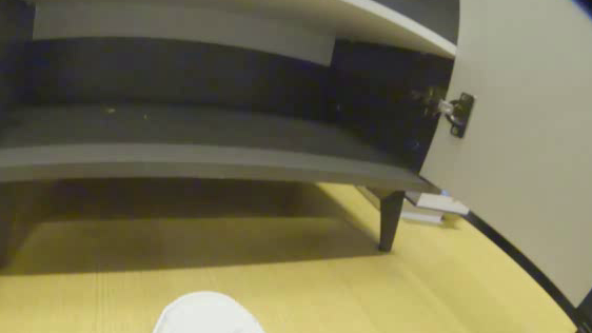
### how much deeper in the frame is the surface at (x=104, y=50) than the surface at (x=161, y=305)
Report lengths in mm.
142 mm.

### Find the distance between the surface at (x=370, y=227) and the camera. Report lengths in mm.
490 mm.

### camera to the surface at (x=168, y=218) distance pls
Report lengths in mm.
360 mm.

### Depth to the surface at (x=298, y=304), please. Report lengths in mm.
283 mm.

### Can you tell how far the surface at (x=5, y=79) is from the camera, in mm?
234 mm.

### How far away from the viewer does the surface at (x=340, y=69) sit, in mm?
541 mm.

